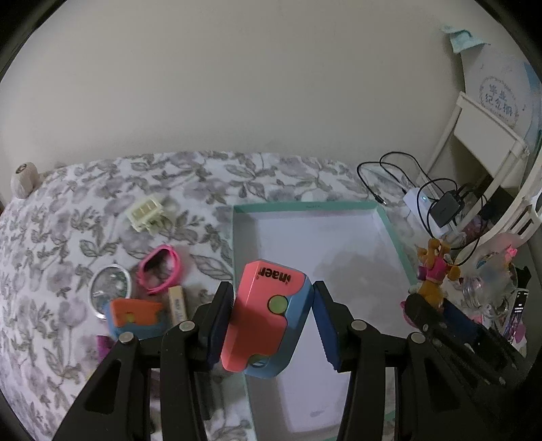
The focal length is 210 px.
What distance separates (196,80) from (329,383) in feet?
1.630

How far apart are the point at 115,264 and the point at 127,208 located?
5.04 inches

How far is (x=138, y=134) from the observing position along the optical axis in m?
0.357

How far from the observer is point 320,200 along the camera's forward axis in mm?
310

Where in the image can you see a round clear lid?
(110, 288)

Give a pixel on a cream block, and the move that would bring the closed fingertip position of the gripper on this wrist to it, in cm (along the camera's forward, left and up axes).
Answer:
(146,214), offset (11.6, 16.8, 6.1)

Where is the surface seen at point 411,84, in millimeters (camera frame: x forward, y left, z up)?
(277, -298, 315)

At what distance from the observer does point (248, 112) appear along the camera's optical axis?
0.355 m

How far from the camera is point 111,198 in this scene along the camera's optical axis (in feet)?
0.939

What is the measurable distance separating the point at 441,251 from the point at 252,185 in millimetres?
271

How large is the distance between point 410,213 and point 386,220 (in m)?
0.118

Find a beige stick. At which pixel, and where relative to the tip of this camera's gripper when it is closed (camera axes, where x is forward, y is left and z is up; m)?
(178, 305), offset (0.058, 0.093, -0.039)

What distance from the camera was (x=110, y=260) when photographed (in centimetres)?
22.3

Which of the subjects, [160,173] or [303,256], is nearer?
[303,256]

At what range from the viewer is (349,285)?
0.786 feet

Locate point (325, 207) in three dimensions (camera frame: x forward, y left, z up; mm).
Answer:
(288, -79, 37)

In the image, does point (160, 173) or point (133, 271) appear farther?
point (160, 173)

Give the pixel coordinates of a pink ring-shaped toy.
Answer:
(159,270)

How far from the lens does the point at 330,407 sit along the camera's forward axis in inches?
5.98

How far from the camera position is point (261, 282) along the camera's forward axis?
3.99 inches

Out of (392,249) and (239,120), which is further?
(239,120)
